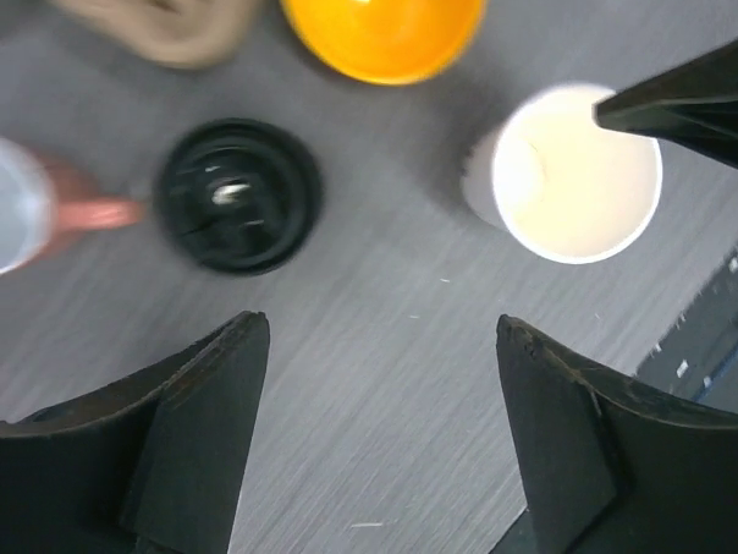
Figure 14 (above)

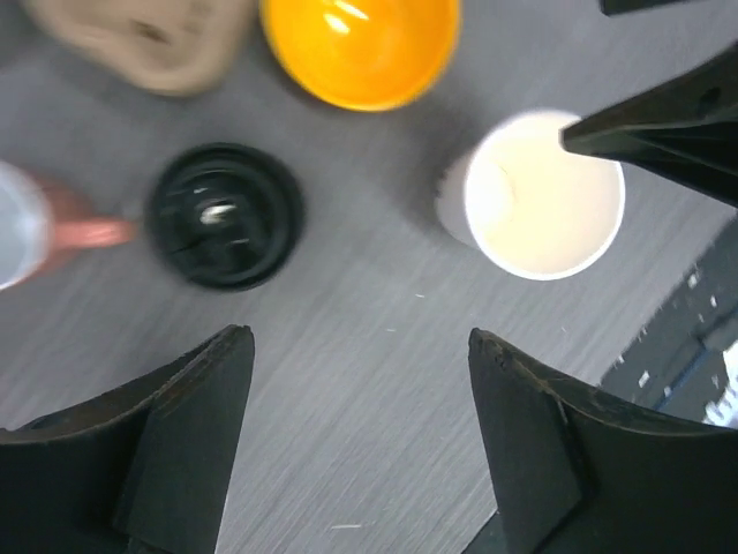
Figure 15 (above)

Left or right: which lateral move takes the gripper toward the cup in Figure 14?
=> right
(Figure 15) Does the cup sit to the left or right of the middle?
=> right
